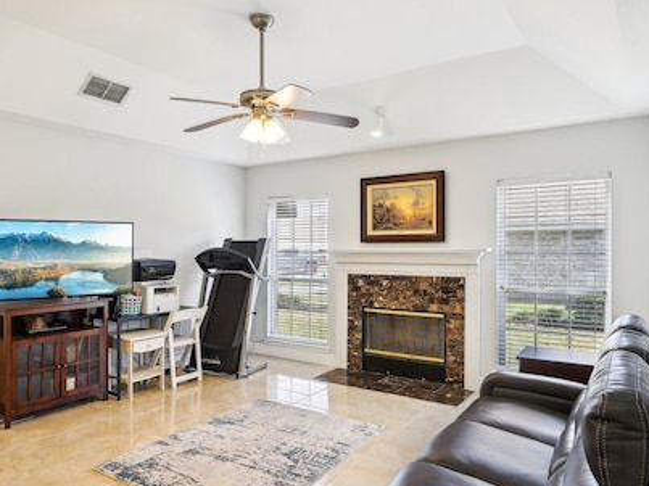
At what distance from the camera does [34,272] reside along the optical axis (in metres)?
4.15

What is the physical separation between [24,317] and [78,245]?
0.78 meters

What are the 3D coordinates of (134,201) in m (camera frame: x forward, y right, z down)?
(5.31, -2.14, -0.46)

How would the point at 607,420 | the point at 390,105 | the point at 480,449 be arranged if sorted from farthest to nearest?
the point at 390,105 → the point at 480,449 → the point at 607,420

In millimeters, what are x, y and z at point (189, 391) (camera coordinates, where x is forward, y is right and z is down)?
(4825, -1372, 1497)

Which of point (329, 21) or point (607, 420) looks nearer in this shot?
point (607, 420)

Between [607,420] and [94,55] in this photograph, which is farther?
[94,55]

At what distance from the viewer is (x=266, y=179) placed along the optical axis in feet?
21.9

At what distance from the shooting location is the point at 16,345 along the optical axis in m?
3.82

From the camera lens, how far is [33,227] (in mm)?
4143

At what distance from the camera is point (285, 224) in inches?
258

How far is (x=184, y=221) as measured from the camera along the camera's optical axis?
233 inches

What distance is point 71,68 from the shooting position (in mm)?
3925

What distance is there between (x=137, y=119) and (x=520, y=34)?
353 centimetres

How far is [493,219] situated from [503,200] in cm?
22

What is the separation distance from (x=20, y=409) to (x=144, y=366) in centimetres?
157

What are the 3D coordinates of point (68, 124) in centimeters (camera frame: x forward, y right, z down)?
(435, -238, -110)

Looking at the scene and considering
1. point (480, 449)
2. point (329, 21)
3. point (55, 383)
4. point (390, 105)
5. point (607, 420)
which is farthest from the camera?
point (390, 105)

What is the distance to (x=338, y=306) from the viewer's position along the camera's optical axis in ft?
19.3

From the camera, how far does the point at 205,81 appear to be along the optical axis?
4632 mm

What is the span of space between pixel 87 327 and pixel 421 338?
345cm

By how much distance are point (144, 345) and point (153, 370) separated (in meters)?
0.36

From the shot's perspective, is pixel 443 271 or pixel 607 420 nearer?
pixel 607 420
